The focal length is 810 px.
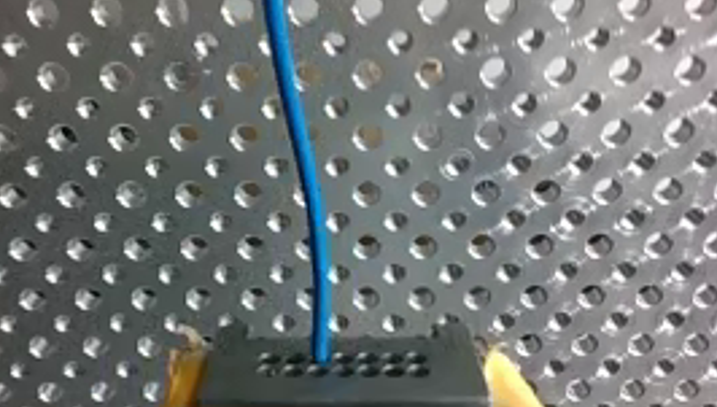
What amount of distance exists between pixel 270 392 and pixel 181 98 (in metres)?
0.167

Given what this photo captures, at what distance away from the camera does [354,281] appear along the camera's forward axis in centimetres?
28.8

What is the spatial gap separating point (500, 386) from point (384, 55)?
0.154m

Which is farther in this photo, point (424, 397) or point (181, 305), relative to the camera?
point (181, 305)

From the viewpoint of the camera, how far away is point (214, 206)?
10.91 inches

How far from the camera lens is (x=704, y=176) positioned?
0.276 metres

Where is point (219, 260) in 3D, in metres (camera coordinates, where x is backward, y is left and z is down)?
(-0.284, 0.049, 0.020)

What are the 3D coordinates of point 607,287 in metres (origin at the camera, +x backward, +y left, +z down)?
(-0.291, -0.089, 0.030)

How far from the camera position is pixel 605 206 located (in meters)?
0.279

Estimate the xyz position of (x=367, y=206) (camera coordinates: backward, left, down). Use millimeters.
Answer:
(-278, -3, 1)

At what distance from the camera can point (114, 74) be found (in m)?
0.262

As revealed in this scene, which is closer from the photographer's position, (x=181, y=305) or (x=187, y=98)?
(x=187, y=98)

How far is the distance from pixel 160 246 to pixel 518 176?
126 millimetres

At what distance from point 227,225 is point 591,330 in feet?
0.451

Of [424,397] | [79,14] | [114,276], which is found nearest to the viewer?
[424,397]

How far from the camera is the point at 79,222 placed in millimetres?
278

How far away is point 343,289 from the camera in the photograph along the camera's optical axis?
0.289 metres

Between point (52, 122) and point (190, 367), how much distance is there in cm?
16.5

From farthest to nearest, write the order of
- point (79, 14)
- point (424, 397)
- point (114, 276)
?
point (114, 276), point (79, 14), point (424, 397)

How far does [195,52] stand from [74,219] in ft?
0.241

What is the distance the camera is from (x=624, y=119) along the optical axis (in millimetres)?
269

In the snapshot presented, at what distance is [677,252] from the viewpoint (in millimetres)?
286

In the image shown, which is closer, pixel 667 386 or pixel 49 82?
pixel 49 82
